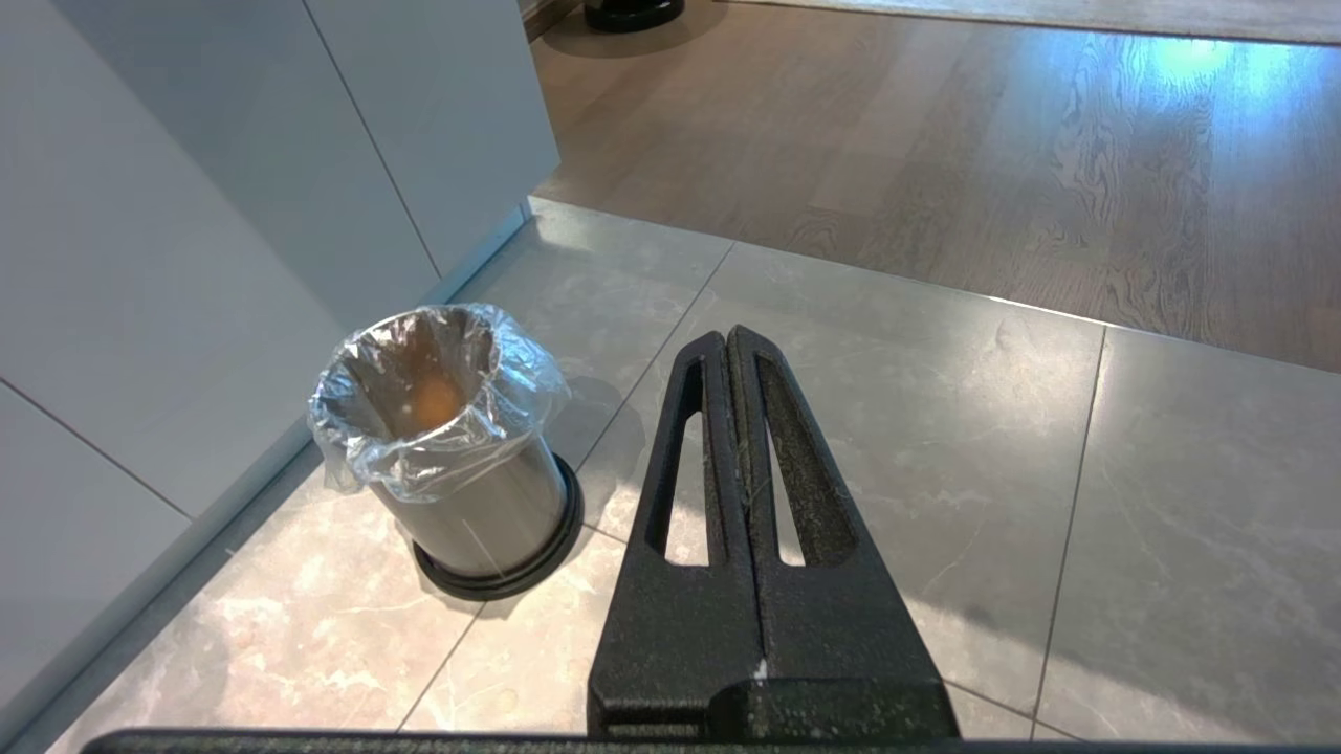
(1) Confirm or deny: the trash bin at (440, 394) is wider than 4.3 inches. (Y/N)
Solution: Y
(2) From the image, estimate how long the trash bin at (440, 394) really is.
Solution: 14.2 inches
